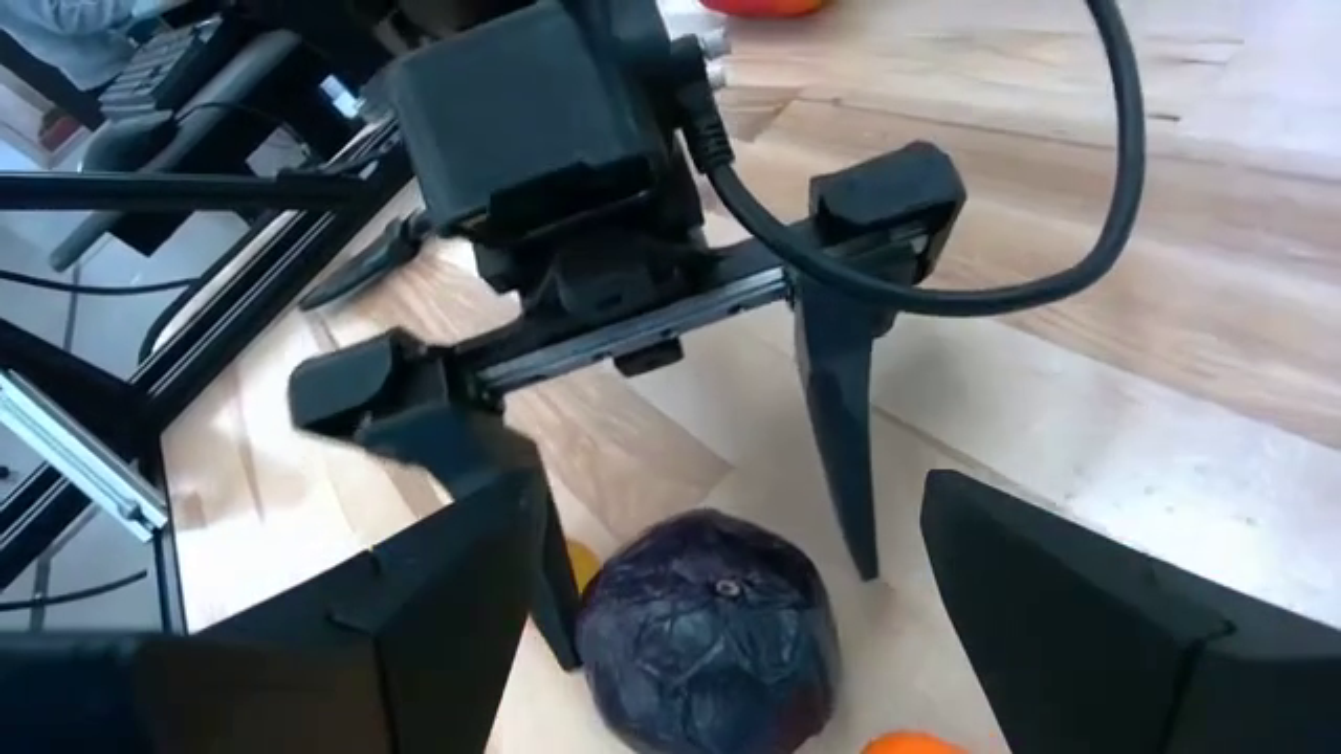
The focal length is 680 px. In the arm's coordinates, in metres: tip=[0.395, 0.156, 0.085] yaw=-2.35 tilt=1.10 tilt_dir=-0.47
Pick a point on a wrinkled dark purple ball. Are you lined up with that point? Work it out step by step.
Wrinkled dark purple ball: at (705, 618)
Where the gripper would land, going straight down: (902, 652)
Gap right in the picture ≈ -0.029 m
Gap up in the picture ≈ -0.002 m
Picture right, in the arm's axes = (cos(yaw), sin(yaw)) = (cos(-2.35), sin(-2.35)) = (-0.703, -0.711)
Picture up, in the arm's axes = (-sin(yaw), cos(yaw)) = (0.711, -0.703)
Move = gap right × picture right + gap up × picture up = -0.029 × (-0.703, -0.711) + (-0.002) × (0.711, -0.703) = (0.019, 0.022) m
New position = tip + move = (0.395, 0.156) + (0.019, 0.022) = (0.414, 0.178) m
Length of the move = √(0.019² + 0.022²) = 0.029 m
Lined up (within 0.02 m)? 0.029 ≥ 0.02, so no
